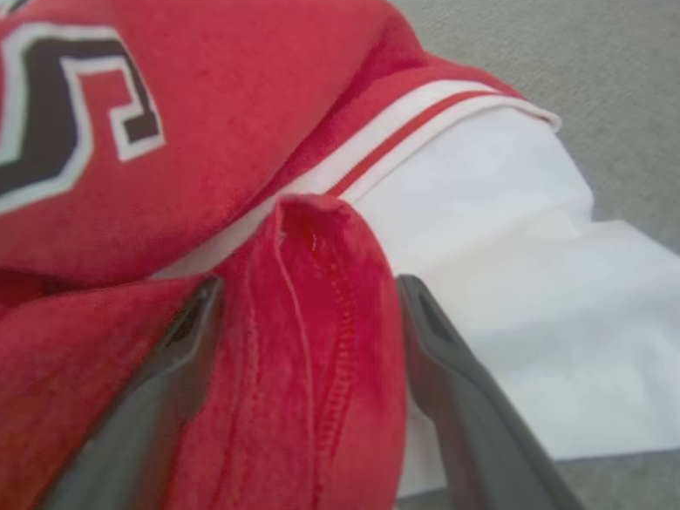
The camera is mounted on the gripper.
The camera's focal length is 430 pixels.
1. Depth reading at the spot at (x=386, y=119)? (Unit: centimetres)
13.5 cm
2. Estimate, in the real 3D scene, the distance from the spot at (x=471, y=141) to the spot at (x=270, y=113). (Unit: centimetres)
5.9 cm
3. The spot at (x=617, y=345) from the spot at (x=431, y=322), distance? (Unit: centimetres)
4.5 cm
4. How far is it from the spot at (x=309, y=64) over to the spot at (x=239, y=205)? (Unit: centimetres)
4.8 cm
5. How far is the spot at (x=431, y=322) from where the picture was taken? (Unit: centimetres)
8.7 cm
